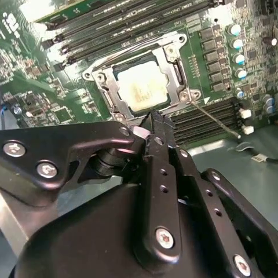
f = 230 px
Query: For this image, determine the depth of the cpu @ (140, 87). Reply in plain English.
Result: Looking through the camera, the cpu @ (140, 87) is about 22.0 centimetres away.
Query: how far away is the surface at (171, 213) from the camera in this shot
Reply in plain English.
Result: The scene depth at the surface at (171, 213) is 7.2 centimetres.
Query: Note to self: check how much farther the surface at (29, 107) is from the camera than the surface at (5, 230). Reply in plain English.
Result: The depth gap between the surface at (5, 230) and the farther surface at (29, 107) is 17.4 centimetres.
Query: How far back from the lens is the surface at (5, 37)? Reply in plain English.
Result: The scene depth at the surface at (5, 37) is 20.5 centimetres.
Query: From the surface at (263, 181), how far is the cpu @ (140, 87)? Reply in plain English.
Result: The cpu @ (140, 87) lies at a distance from the surface at (263, 181) of about 14.0 centimetres.
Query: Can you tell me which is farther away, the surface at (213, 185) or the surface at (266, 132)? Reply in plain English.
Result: Between the surface at (213, 185) and the surface at (266, 132), the object deeper in the scene is the surface at (266, 132).
